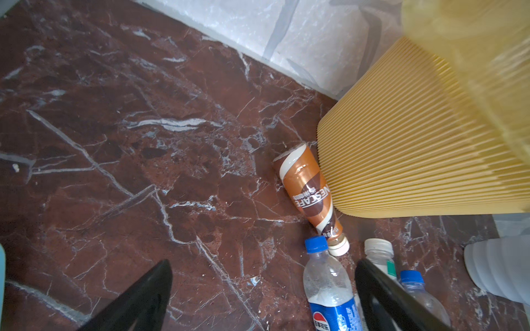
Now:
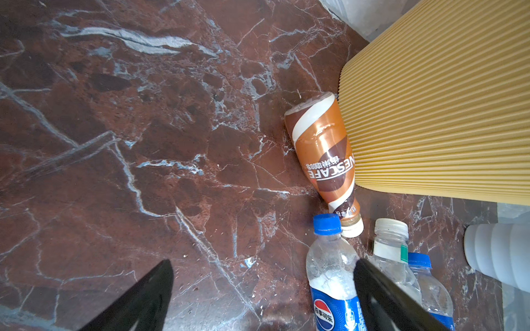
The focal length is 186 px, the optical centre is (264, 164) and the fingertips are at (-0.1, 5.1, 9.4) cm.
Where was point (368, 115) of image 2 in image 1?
[341, 155]
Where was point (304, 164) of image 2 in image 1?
[291, 196]
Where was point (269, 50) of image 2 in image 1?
[259, 117]
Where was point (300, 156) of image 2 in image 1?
[288, 191]
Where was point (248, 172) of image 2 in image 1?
[249, 206]
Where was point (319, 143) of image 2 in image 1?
[299, 179]
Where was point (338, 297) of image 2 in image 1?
[330, 305]
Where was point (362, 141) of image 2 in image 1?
[337, 175]
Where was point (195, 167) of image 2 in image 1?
[210, 205]
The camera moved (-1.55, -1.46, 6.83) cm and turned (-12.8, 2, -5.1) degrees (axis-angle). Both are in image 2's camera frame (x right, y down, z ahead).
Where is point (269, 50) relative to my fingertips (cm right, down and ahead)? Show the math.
Match in image 1: (259, 117)
Lens distortion: small, but non-square pixels can throw off triangulation
Depth ≈ 23.6 cm
Right of the camera ≈ 0.7 cm
Down from the camera ≈ -13.6 cm
Offset = (right, down, depth) − fingertips = (0.7, -13.6, 23.6) − (-0.1, 5.1, 9.4) = (0.8, -18.7, 14.2) cm
Between the fingers? no
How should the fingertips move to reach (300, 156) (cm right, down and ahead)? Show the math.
Match in image 1: (288, 191)
Lens distortion: small
With the camera's turn undone = (288, 191) rotated by (12.8, -2, 5.1) degrees = (281, 151)
Disparity in x = 281 − 300 = -19 px
Pixels from centre = 281 − 264 = 17 px
Depth = (focal length × move right − pixels from centre × move ahead) ÷ disparity = (186 × (-1.55) − 17 × 6.83) ÷ (-19) = (-288.3 − 116.11) ÷ (-19) = -404.41 ÷ (-19) = 21.3 cm
Right of the camera = (x − centre x) × depth ÷ focal length = (300 − 264) × 21.3 ÷ 186 = 4.1 cm
Down from the camera = (y − centre y) × depth ÷ focal length = (156 − 164) × 21.3 ÷ 186 = -0.9 cm
Offset = (right, down, depth) − fingertips = (4.1, -0.9, 21.3) − (-0.1, 5.1, 9.4) = (4.2, -6.0, 11.9) cm
Between the fingers? no
